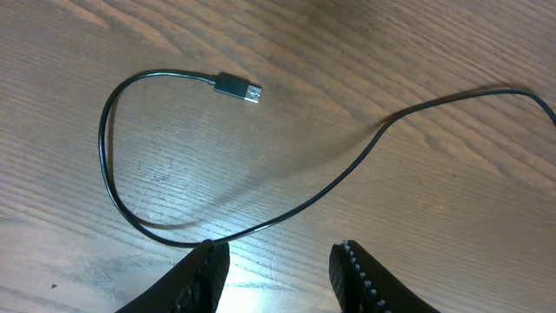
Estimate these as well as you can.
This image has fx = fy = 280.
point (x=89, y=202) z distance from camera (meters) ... 0.250
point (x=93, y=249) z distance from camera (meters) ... 0.257
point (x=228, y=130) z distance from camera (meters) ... 0.255
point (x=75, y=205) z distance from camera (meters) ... 0.249
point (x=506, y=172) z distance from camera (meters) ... 0.298
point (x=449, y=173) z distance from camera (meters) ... 0.290
